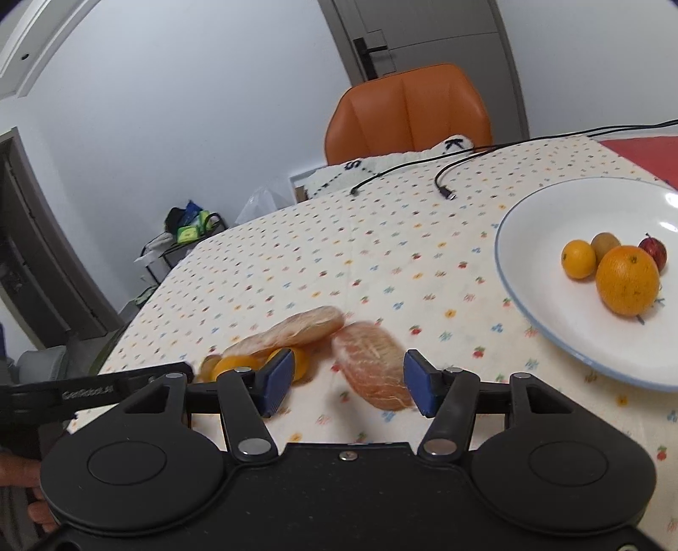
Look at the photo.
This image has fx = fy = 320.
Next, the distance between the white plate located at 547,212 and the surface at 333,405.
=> They're about 20.5 centimetres apart.
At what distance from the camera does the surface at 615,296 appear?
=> 12.9 centimetres, roughly.
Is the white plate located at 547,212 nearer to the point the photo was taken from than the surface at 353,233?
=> yes
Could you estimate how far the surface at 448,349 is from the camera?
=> The depth is 18.0 centimetres.
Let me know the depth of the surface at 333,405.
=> Depth: 17.6 centimetres.
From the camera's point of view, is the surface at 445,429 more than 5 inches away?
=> no
